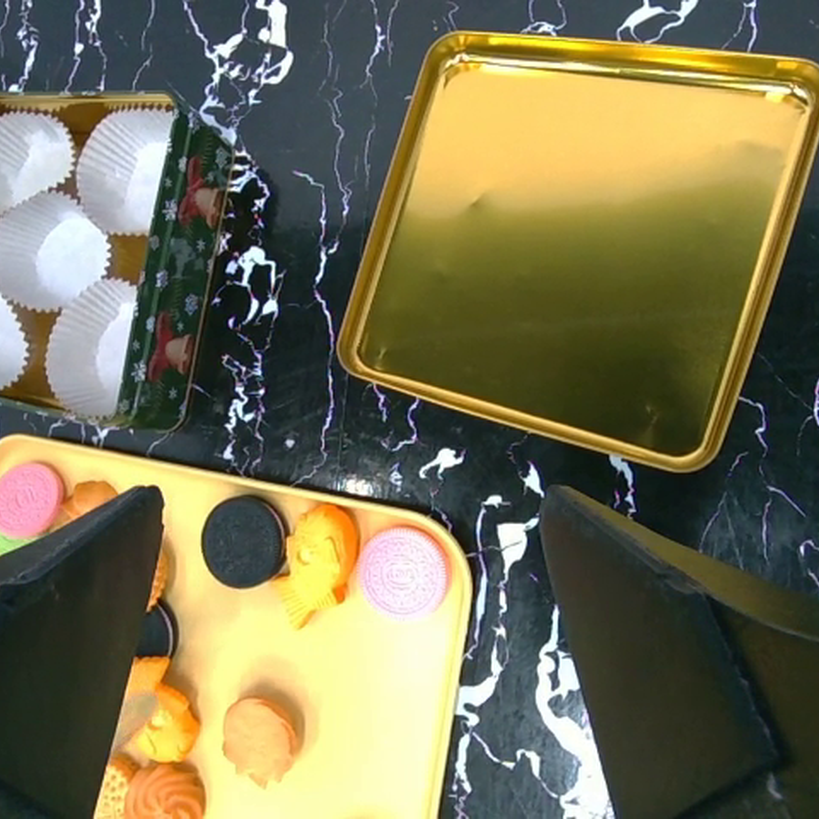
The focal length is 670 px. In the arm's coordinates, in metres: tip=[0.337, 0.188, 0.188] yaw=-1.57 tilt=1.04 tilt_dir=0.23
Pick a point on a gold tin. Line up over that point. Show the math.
Gold tin: pixel (168, 256)
Going straight down, the gripper lands at: (489, 503)
Gap right in the picture: about -0.146 m
Gap up in the picture: about 0.122 m
Picture right, in the arm's axes = (cos(yaw), sin(yaw)) = (cos(-1.57), sin(-1.57)) = (0.001, -1.000)
Picture up, in the arm's axes = (-sin(yaw), cos(yaw)) = (1.000, 0.001)
Move = gap right * picture right + gap up * picture up = -0.146 * (0.001, -1.000) + 0.122 * (1.000, 0.001) = (0.122, 0.146) m
Goal = tip + move = (0.337, 0.188) + (0.122, 0.146) = (0.459, 0.334) m
Length of the move = sqrt(0.122^2 + 0.146^2) = 0.190 m
Already lined up (within 0.02 m)? 0.190 >= 0.02, so no
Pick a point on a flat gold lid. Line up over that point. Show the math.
Flat gold lid: pixel (589, 239)
Going straight down, the gripper lands at: (489, 503)
Gap right in the picture: about 0.051 m
Gap up in the picture: about 0.117 m
Picture right, in the arm's axes = (cos(yaw), sin(yaw)) = (cos(-1.57), sin(-1.57)) = (0.001, -1.000)
Picture up, in the arm's axes = (-sin(yaw), cos(yaw)) = (1.000, 0.001)
Move = gap right * picture right + gap up * picture up = 0.051 * (0.001, -1.000) + 0.117 * (1.000, 0.001) = (0.117, -0.051) m
Goal = tip + move = (0.337, 0.188) + (0.117, -0.051) = (0.454, 0.137) m
Length of the move = sqrt(0.117^2 + (-0.051)^2) = 0.128 m
Already lined up (within 0.02 m)? 0.128 >= 0.02, so no
